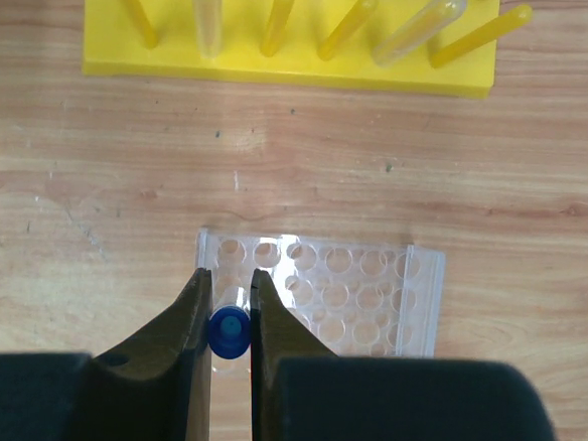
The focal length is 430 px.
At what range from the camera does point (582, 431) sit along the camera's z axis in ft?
0.988

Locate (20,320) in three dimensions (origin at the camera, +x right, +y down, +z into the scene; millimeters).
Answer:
(-159, 58, 236)

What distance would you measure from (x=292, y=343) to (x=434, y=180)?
211mm

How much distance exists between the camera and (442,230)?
0.275 m

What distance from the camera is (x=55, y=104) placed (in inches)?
9.10

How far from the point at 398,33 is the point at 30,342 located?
0.260m

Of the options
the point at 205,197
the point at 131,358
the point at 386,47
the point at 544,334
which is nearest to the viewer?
the point at 131,358

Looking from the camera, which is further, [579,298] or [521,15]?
[579,298]

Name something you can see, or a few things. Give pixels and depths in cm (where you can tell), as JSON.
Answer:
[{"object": "blue-capped tube", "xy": [230, 331], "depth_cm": 11.4}, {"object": "clear plastic rack", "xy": [343, 289]}]

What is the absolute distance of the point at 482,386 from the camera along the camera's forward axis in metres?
0.034

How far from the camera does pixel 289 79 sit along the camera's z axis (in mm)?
245

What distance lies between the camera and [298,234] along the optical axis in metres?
0.260

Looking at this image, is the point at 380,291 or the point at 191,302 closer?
the point at 191,302

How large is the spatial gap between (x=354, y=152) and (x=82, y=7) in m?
0.175

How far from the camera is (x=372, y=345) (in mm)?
272

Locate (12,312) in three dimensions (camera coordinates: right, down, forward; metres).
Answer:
(-0.163, 0.053, 0.235)

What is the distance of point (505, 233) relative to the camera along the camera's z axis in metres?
0.282
